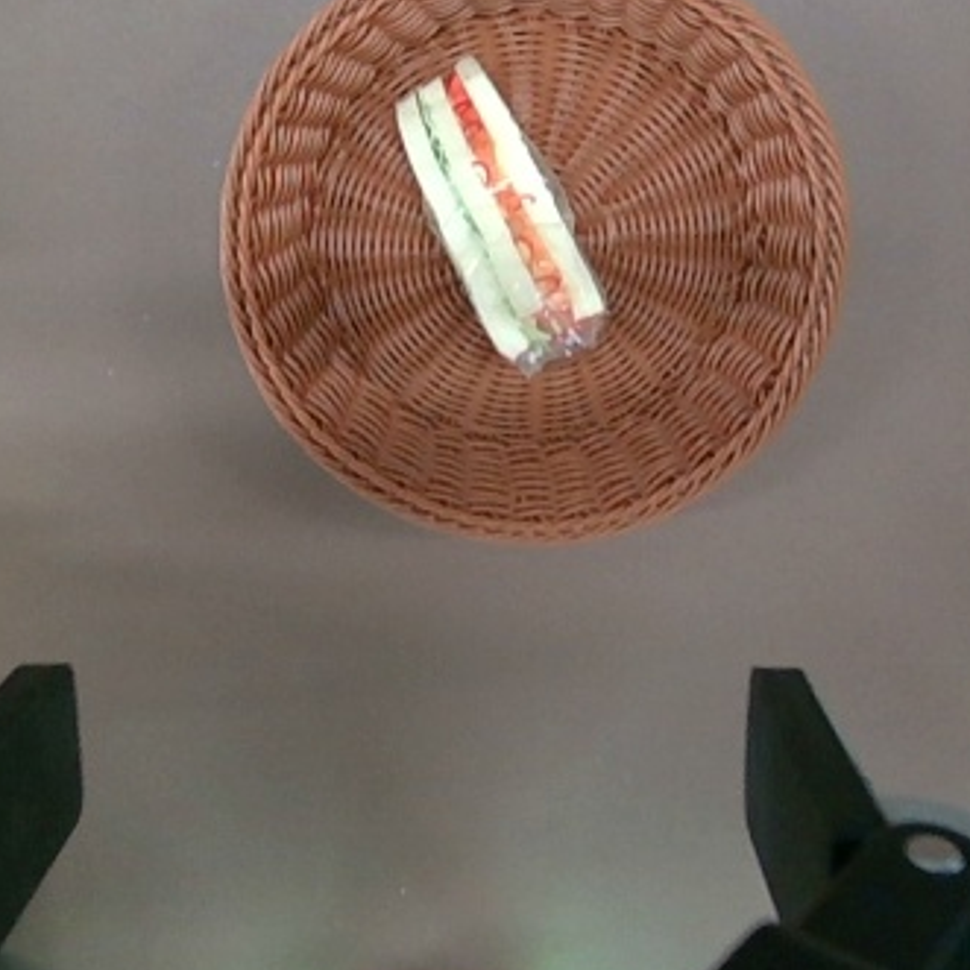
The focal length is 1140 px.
lateral and vertical gripper move to the sandwich @ (502,218):
12 mm to the right / 41 mm up
TCP lateral offset to the round reddish-brown wicker basket @ (323,364):
77 mm to the left
fingertips to the round reddish-brown wicker basket @ (323,364) along approach axis:
406 mm
